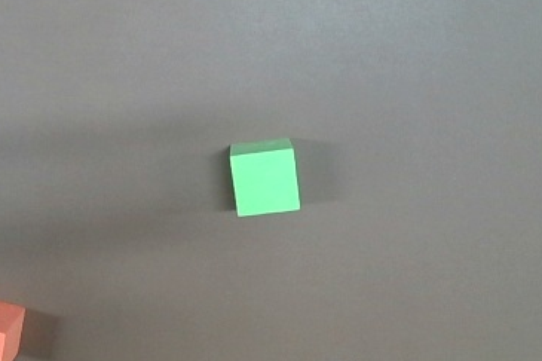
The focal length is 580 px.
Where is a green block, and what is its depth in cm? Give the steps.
Pixel: (262, 165)
Opposite edges: (260, 141), (268, 213)
Size in the image = sqrt((268 - 260)**2 + (213 - 141)**2) = 72 px
True size ~ 7.3 cm
Distance from the camera = focal length * true size / size in the image = 580 * 7.3 / 72 = 58.8 cm
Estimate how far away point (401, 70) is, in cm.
57.4
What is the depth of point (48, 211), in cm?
63.2
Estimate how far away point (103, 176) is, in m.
0.619
